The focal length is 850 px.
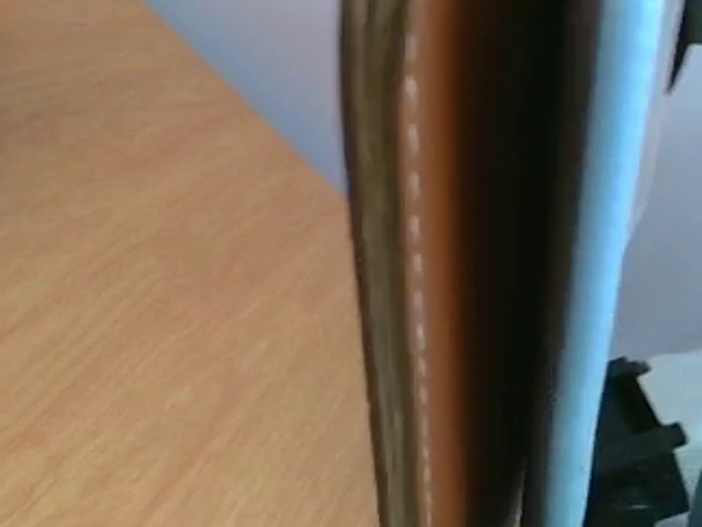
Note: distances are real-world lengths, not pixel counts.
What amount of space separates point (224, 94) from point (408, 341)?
71.9 centimetres

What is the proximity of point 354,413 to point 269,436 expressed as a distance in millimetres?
88

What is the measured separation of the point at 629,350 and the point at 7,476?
588mm

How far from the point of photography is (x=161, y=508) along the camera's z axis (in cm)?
40.8

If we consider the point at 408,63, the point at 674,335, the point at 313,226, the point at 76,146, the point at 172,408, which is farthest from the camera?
the point at 674,335

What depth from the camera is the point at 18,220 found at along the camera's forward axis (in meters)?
0.47

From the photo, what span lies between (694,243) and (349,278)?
0.30 metres

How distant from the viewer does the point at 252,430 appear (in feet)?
1.60

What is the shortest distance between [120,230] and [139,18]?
29.8 centimetres

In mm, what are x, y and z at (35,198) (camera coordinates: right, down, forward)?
(-187, -38, 489)

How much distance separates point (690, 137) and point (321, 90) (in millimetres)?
318

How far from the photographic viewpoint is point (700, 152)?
0.71 meters

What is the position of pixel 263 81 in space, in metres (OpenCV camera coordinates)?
(-0.083, -0.173, 0.792)

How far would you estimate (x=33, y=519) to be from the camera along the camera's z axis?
0.36m

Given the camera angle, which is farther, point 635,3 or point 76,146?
point 76,146

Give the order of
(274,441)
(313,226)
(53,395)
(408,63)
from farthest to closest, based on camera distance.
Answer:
(313,226), (274,441), (53,395), (408,63)

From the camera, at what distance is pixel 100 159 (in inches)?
21.96

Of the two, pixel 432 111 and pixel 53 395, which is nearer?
pixel 432 111

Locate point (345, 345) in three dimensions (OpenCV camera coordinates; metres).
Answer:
(-0.005, 0.058, 0.611)

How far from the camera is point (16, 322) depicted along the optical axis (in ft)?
1.37

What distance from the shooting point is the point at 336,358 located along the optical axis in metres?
0.59

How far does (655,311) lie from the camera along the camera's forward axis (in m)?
0.77

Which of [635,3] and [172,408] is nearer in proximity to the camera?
[635,3]
